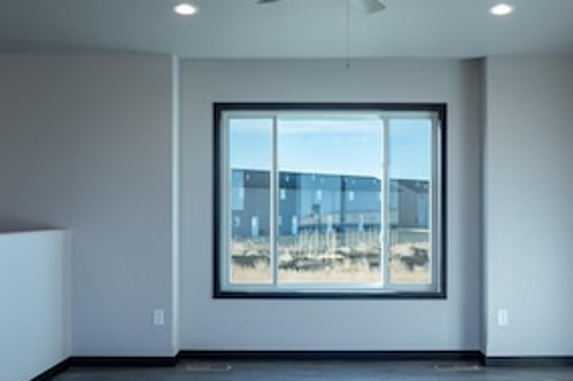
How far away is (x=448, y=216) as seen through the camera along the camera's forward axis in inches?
228

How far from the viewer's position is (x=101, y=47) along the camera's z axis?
5656mm

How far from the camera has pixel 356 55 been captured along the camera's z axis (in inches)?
227

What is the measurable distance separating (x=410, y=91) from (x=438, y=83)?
26 centimetres

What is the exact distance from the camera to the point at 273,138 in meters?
6.12

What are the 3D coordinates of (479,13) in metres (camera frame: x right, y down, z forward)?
(1.43, -1.31, 4.91)

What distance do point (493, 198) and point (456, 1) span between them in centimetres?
174

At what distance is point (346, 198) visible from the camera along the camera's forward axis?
6126 millimetres

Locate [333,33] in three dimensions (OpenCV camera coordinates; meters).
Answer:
(0.39, -1.25, 5.35)

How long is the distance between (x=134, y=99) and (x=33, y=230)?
1.35 m

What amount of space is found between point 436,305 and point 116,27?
3.51 metres

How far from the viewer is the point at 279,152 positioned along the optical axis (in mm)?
6128

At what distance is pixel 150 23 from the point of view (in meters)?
5.23

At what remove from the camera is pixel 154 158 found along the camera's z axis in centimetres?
575

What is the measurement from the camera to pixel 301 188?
20.1ft

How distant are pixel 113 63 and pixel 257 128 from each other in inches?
52.7

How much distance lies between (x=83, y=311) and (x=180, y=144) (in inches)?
64.6

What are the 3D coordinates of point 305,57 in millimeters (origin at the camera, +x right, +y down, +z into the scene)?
(176, -1154, 5858)
